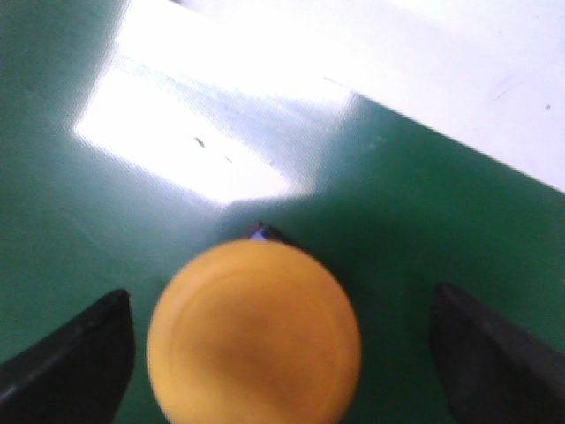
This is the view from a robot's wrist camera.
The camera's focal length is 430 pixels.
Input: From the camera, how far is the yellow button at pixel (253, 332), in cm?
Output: Around 9.2 cm.
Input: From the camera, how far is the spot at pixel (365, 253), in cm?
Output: Around 15.0 cm.
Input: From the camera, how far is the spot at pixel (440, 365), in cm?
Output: Around 11.1 cm.
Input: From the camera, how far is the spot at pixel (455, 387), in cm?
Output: Around 10.3 cm.
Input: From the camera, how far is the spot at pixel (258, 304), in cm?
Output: Around 9.3 cm.
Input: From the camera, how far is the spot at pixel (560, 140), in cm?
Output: Around 22.5 cm.
